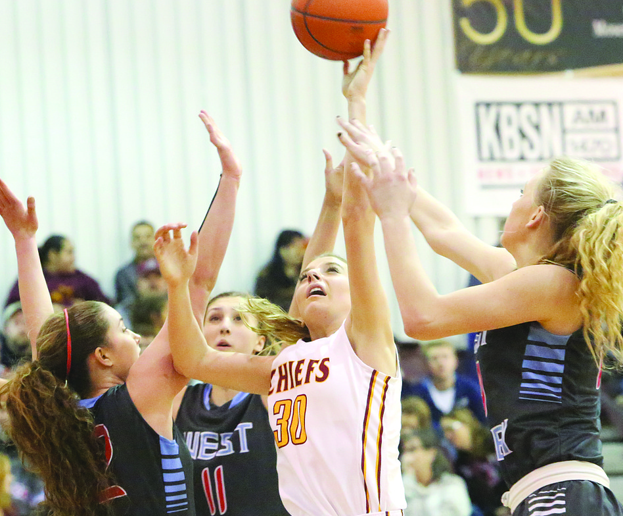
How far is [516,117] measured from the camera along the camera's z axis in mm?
21018

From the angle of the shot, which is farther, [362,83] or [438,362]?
[438,362]

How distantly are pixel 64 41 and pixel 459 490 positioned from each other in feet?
25.9

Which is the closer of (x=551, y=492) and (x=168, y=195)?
(x=551, y=492)

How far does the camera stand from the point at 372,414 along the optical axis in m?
6.16

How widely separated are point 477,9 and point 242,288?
13.4 feet

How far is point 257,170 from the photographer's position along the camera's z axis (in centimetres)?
2028

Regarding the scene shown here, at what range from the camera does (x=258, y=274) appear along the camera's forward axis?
19.0 meters

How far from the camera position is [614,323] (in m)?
5.69

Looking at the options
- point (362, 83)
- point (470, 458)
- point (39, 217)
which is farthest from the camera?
point (39, 217)

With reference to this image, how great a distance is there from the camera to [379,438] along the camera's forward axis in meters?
6.15

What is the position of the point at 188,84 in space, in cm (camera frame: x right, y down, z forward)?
(-126, -178, 2016)

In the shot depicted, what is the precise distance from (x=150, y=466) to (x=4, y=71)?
13.6m

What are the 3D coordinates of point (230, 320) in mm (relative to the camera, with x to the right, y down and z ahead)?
(-354, 271, 8552)

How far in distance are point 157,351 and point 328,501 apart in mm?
852

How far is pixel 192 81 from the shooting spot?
20.2 meters

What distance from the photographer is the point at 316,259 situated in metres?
7.07

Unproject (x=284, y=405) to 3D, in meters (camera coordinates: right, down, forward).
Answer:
(-0.09, 0.48, 6.42)

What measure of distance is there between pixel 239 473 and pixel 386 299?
2.15m

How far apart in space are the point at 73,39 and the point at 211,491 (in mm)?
12026

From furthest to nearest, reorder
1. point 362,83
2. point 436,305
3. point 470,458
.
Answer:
point 470,458
point 362,83
point 436,305

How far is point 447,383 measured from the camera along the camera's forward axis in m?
16.0

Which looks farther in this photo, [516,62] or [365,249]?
[516,62]
